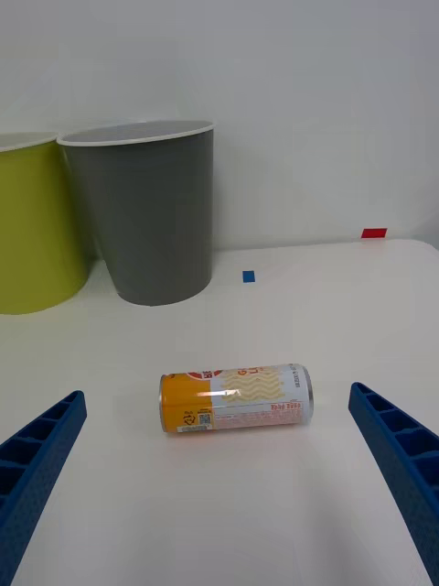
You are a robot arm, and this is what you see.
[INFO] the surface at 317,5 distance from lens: 486 mm
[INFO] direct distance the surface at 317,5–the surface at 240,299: 417 mm
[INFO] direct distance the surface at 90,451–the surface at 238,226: 453 mm
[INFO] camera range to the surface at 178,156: 414 mm
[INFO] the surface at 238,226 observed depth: 655 mm
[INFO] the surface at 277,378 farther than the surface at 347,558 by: 77 mm
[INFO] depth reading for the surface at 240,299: 525 mm
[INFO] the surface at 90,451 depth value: 324 mm
